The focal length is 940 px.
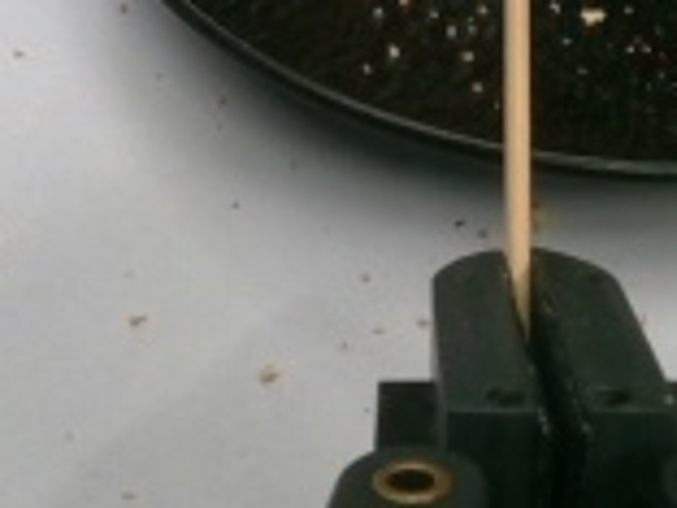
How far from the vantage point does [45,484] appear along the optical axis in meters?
0.141

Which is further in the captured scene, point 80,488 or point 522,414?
point 80,488

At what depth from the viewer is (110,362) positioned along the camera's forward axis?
15.3cm

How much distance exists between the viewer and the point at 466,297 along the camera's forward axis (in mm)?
96

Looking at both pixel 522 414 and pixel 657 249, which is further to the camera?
pixel 657 249

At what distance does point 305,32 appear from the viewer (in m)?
0.171

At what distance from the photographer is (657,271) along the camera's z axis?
16.2cm

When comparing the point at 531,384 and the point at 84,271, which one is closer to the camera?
the point at 531,384

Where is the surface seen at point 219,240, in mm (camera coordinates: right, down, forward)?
(-20, -2, 167)

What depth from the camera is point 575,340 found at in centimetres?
8.5

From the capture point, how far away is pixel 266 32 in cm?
16.6

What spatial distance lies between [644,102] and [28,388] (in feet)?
0.376

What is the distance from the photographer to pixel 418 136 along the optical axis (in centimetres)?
15.1

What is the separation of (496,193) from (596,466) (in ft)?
0.338

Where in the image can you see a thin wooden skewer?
(518, 19)

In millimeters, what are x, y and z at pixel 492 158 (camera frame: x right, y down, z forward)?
(25, -15, 149)

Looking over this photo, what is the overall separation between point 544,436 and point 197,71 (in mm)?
133
